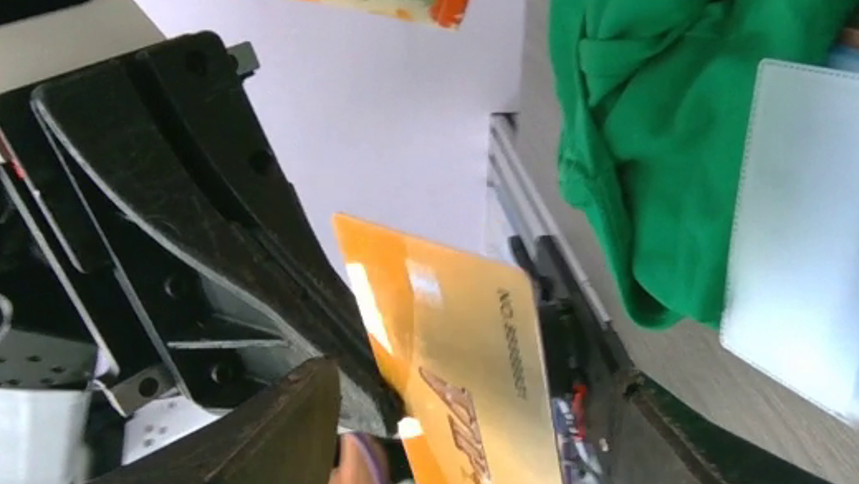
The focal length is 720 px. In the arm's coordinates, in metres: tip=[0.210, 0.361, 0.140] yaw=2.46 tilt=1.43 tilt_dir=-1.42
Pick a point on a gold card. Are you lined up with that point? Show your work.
Gold card: pixel (447, 300)
Going straight down, the gripper lands at: (470, 376)
Error right in the image ≈ 0.010 m (measured parallel to the ground, though from here the point appears left of the landing spot)
Error up in the image ≈ 0.017 m
Image right, in the arm's axes = (cos(yaw), sin(yaw)) = (cos(2.46), sin(2.46)) = (-0.777, 0.630)
Image up, in the arm's axes = (-sin(yaw), cos(yaw)) = (-0.630, -0.777)
Move = error right × image right + error up × image up = 0.010 × (-0.777, 0.630) + 0.017 × (-0.630, -0.777) = (-0.018, -0.007) m
Target = tip + move = (0.210, 0.361) + (-0.018, -0.007) = (0.192, 0.354) m
Distance to move = √((-0.018)² + (-0.007)²) = 0.019 m
Lined up (within 0.02 m)? 0.019 < 0.02, so yes
